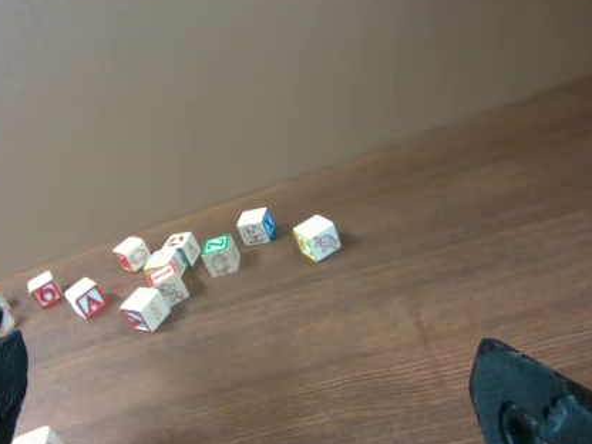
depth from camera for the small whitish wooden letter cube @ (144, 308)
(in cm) 43.8 centimetres
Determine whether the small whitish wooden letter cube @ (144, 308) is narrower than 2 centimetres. No
